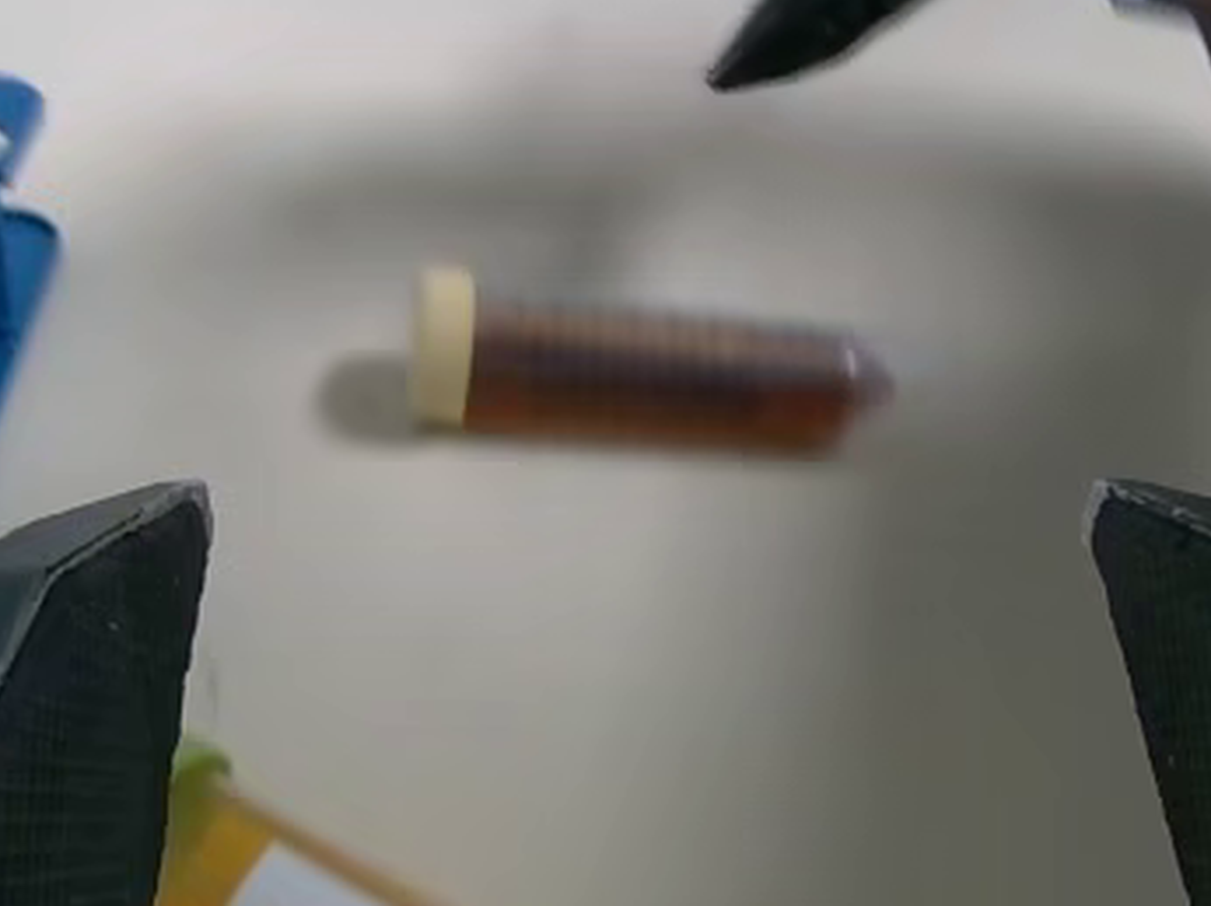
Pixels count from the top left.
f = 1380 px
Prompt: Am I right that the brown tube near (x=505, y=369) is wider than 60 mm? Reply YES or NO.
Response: NO

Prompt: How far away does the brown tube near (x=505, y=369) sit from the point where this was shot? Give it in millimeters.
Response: 301

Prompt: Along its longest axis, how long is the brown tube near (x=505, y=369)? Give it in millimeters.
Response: 104

